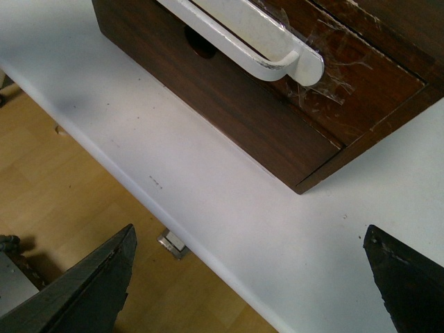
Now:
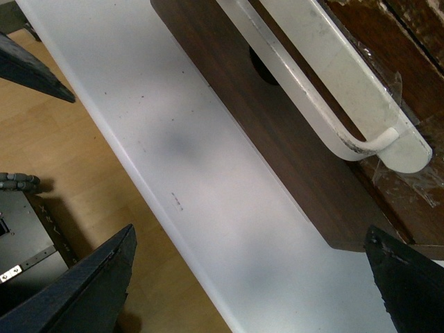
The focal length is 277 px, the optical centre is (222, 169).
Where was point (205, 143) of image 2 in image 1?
[170, 131]
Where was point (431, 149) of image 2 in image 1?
[320, 56]
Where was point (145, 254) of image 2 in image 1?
[142, 289]
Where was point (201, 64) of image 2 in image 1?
[153, 68]
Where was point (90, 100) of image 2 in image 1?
[62, 115]
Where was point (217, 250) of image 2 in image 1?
[200, 215]
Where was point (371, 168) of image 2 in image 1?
[296, 96]
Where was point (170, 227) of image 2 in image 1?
[154, 205]
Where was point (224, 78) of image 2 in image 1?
[174, 72]
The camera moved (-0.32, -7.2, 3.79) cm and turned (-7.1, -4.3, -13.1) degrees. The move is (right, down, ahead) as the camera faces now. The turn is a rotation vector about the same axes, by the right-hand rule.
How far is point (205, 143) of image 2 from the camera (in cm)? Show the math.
In image 1: (170, 131)
Lens distortion: small
Without the rotation = (170, 131) rotated by (7.1, 4.3, 13.1) degrees = (204, 87)
Parallax in y = 87 - 143 = -56 px
Pixels from centre = 87 - 169 = -82 px
Depth = (focal length * move down - pixels from centre * move ahead) / parallax = (277 * (-7.2) - (-82) * 3.79) / (-56) = (-1994.4 - (-310.78)) / (-56) = -1683.62 / (-56) = 30.1 cm
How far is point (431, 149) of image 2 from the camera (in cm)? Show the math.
In image 1: (320, 56)
Lens distortion: small
Without the rotation = (320, 56) rotated by (7.1, 4.3, 13.1) degrees = (380, 40)
Parallax in y = 40 - 149 = -109 px
Pixels from centre = 40 - 169 = -129 px
Depth = (focal length * move down - pixels from centre * move ahead) / parallax = (277 * (-7.2) - (-129) * 3.79) / (-109) = (-1994.4 - (-488.91)) / (-109) = -1505.49 / (-109) = 13.8 cm
